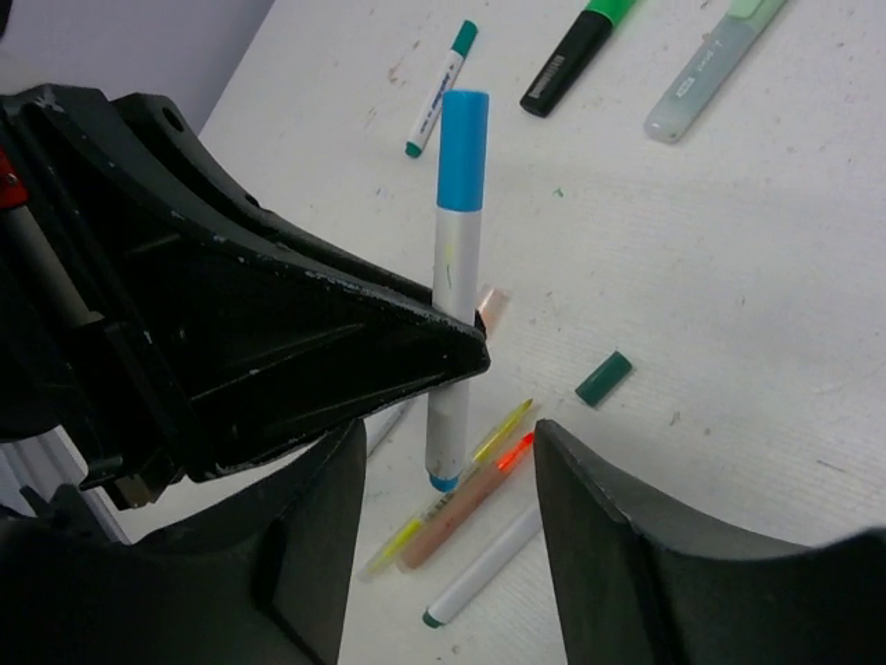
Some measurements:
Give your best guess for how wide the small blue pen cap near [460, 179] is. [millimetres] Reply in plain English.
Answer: The true width of the small blue pen cap near [460, 179] is 11mm.
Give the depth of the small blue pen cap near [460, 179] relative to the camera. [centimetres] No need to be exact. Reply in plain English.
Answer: In this image, the depth of the small blue pen cap near [460, 179] is roughly 14cm.
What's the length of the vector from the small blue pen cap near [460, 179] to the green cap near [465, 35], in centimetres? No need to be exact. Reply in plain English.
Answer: The segment joining the small blue pen cap near [460, 179] and the green cap near [465, 35] has a length of 35cm.
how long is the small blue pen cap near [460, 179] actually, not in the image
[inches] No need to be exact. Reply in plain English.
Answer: The estimate for the length of the small blue pen cap near [460, 179] is 1in.
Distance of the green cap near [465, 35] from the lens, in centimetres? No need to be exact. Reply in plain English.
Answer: From the lens, the green cap near [465, 35] is about 43cm away.
